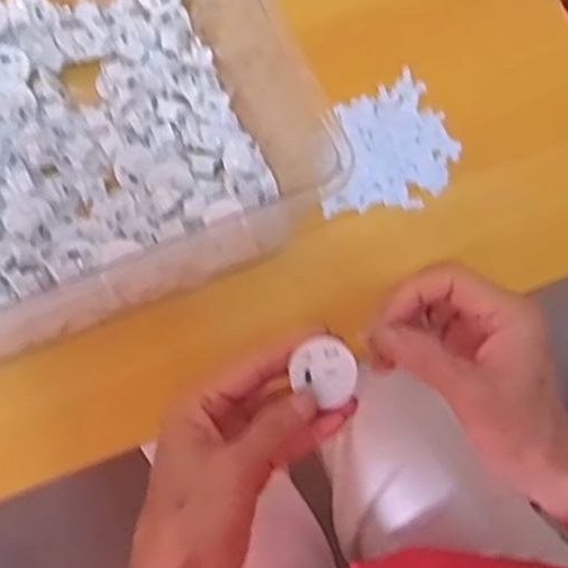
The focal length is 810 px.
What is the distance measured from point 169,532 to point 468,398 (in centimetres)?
14.8

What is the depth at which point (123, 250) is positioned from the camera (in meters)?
0.53

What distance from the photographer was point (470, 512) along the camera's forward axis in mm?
577

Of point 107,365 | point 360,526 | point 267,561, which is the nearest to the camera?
point 267,561

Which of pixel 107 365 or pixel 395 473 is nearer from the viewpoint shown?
pixel 395 473

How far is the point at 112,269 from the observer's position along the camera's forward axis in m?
0.50

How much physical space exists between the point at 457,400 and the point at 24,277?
29.0 centimetres

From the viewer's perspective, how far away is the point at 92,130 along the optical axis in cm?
57.4

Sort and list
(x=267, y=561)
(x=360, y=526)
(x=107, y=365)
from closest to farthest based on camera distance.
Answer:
(x=267, y=561) → (x=360, y=526) → (x=107, y=365)

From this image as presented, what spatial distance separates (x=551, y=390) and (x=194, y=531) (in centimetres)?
17.5

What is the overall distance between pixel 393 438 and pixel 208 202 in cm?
20.9

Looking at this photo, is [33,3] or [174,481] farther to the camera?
[33,3]

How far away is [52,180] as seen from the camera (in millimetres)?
562

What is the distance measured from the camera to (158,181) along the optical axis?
54.9 cm

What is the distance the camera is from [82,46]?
0.59 metres

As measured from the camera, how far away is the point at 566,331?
3.661 ft

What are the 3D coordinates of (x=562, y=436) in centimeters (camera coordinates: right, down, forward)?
(13.0, 7.1, 38.2)

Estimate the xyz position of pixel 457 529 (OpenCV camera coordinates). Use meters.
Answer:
(0.122, 0.173, 0.579)

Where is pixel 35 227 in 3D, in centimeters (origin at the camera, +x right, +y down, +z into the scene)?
(-16.8, -3.8, 54.1)

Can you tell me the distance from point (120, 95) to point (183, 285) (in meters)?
0.16

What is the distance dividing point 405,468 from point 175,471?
25.6cm

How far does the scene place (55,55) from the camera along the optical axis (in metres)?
0.58

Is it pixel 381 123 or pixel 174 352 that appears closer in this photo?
pixel 381 123
